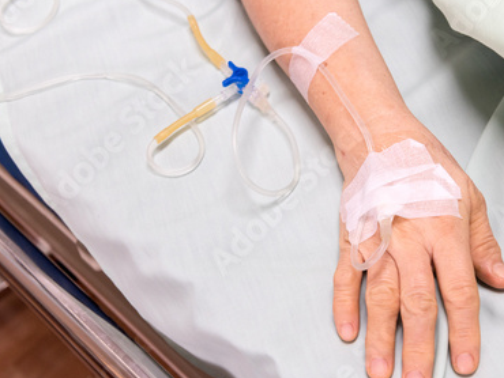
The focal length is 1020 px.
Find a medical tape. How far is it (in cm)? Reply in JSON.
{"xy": [397, 191], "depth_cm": 69.6}
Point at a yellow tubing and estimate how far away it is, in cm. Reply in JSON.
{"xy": [185, 120], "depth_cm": 77.2}
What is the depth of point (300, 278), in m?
0.72
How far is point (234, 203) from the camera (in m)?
0.75
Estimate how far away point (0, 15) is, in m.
0.83
